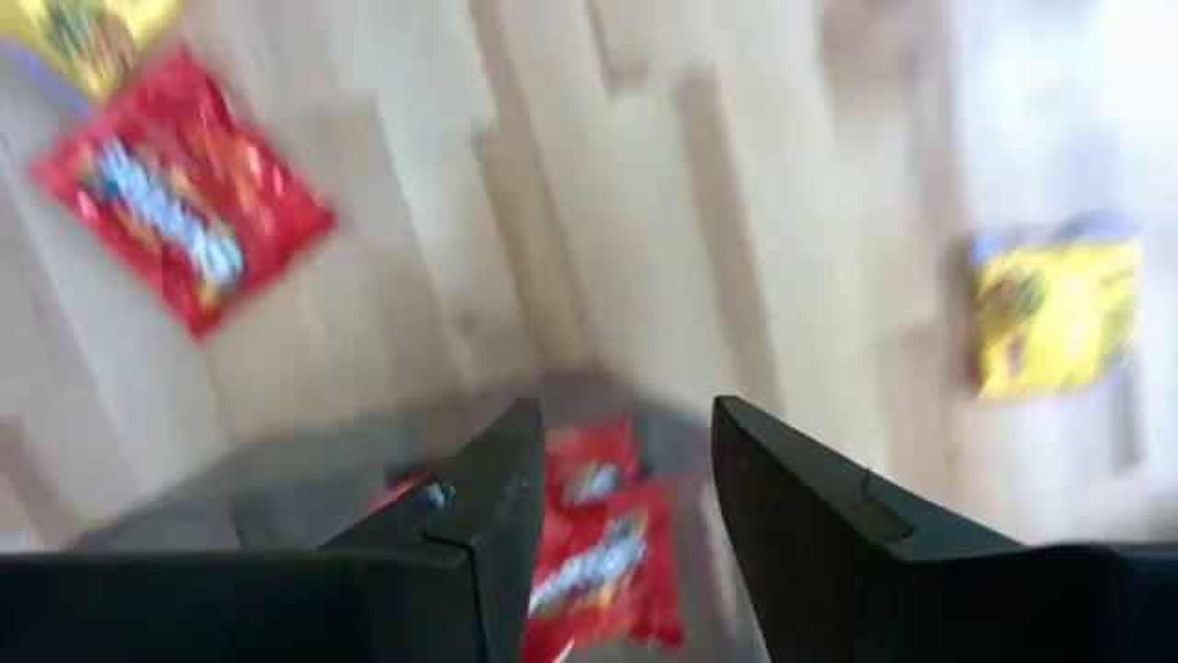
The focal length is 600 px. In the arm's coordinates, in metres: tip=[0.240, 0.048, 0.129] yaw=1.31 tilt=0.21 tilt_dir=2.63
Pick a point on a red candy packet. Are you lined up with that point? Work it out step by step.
Red candy packet: at (602, 581)
Where the gripper would land: (593, 320)
Gap right in the image ≈ 0.002 m
Gap up in the image ≈ -0.104 m
Image right, in the arm's axes = (cos(yaw), sin(yaw)) = (cos(1.31), sin(1.31)) = (0.258, 0.966)
Image up, in the arm's axes = (-sin(yaw), cos(yaw)) = (-0.966, 0.258)
Move = gap right × image right + gap up × image up = 0.002 × (0.258, 0.966) + (-0.104) × (-0.966, 0.258) = (0.101, -0.025) m
Target = tip + move = (0.240, 0.048) + (0.101, -0.025) = (0.341, 0.023) m
Length of the move = √(0.101² + (-0.025)²) = 0.104 m
Lined up (within 0.02 m)? 0.104 ≥ 0.02, so no
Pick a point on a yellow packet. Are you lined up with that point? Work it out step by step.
Yellow packet: at (1057, 282)
Where the gripper would land: (593, 320)
Gap right in the image ≈ 0.198 m
Gap up in the image ≈ 0.015 m
Image right, in the arm's axes = (cos(yaw), sin(yaw)) = (cos(1.31), sin(1.31)) = (0.258, 0.966)
Image up, in the arm's axes = (-sin(yaw), cos(yaw)) = (-0.966, 0.258)
Move = gap right × image right + gap up × image up = 0.198 × (0.258, 0.966) + 0.015 × (-0.966, 0.258) = (0.037, 0.195) m
Target = tip + move = (0.240, 0.048) + (0.037, 0.195) = (0.277, 0.243) m
Length of the move = √(0.037² + 0.195²) = 0.198 m
Lined up (within 0.02 m)? 0.198 ≥ 0.02, so no
